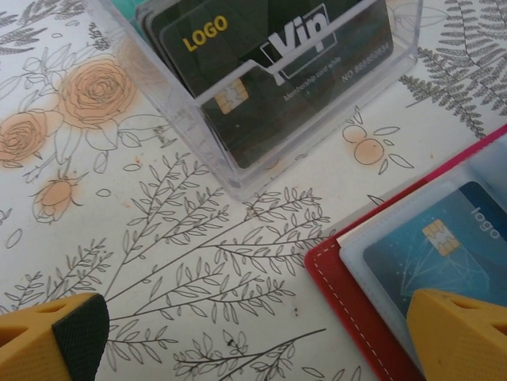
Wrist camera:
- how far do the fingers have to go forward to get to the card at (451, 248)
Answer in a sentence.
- Measured along the approach axis, the fingertips are short of the card at (451, 248) by 0.018 m.
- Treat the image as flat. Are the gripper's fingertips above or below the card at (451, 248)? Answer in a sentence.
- The gripper's fingertips appear below the card at (451, 248) in the image.
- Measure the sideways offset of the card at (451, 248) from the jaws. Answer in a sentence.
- The side offset from the fingertips to the card at (451, 248) works out to 0.067 m to the right.
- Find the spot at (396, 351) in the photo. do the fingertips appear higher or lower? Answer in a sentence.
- In the photo, the fingertips appear higher than the spot at (396, 351).
